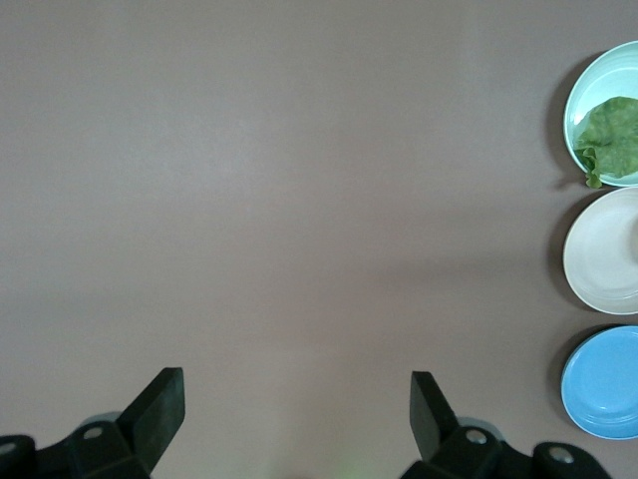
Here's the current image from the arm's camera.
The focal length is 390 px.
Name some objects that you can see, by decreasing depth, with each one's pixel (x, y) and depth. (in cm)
blue plate: [599, 386]; 61.9 cm
white plate: [600, 251]; 58.4 cm
green lettuce leaf: [608, 144]; 55.9 cm
white plate: [614, 73]; 54.8 cm

